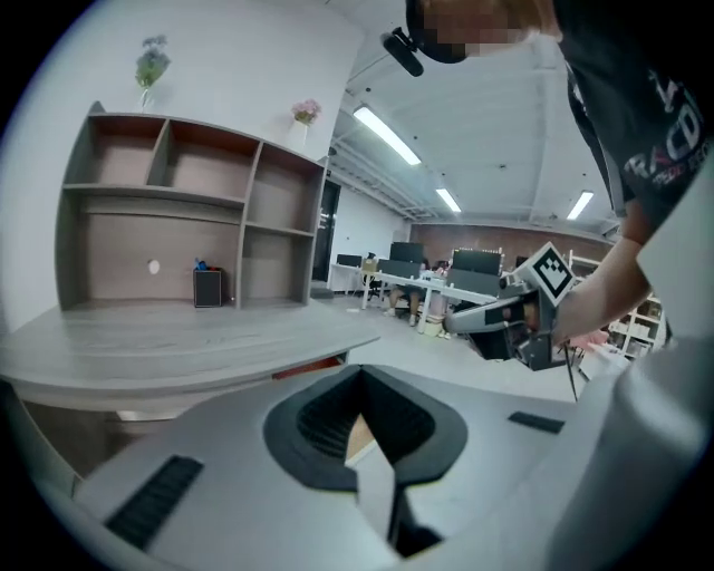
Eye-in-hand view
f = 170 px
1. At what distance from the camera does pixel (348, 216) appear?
~3675 millimeters
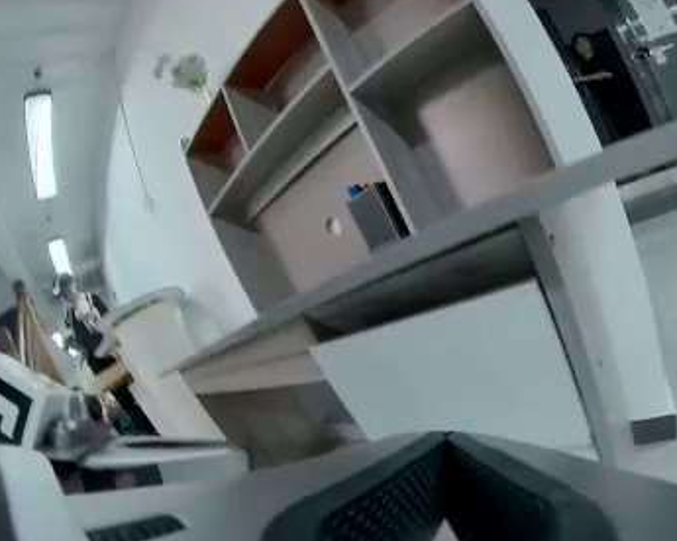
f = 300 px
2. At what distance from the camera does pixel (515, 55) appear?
~302 millimeters
